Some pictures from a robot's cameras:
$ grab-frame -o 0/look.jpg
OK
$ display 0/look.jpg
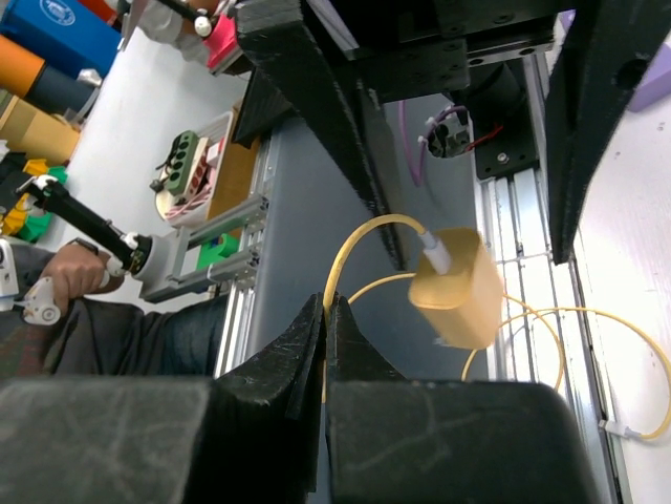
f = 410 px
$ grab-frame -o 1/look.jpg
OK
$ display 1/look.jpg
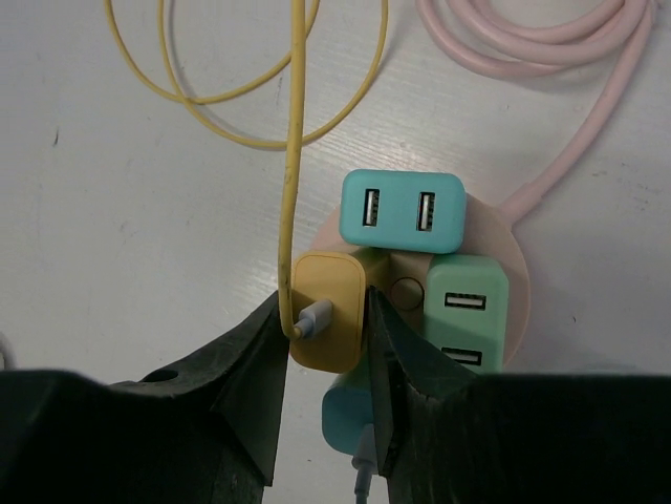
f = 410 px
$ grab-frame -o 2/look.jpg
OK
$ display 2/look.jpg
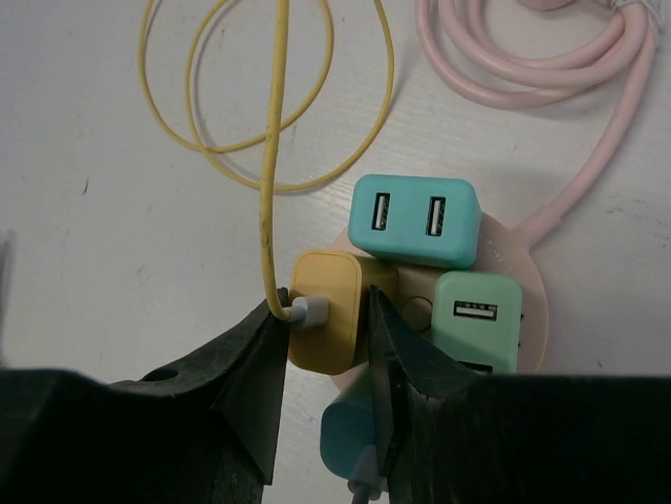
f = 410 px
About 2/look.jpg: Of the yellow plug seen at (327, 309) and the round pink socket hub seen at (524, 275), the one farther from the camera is the round pink socket hub.
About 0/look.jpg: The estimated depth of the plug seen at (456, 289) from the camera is 17.4 cm.
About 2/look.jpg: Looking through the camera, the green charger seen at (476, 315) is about 12.2 cm away.
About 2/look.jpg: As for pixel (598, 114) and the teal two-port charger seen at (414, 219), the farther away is pixel (598, 114).
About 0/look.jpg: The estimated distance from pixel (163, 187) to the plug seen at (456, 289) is 137.2 cm.
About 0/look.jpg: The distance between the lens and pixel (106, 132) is 215.1 cm.
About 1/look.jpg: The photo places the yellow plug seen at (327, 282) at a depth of 14.0 cm.
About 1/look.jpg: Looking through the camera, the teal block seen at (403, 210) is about 13.3 cm away.
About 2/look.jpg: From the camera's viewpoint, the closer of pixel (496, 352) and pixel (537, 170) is pixel (496, 352).
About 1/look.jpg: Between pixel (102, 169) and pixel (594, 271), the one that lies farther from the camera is pixel (102, 169).
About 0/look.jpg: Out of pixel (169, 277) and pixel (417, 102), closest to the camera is pixel (417, 102).
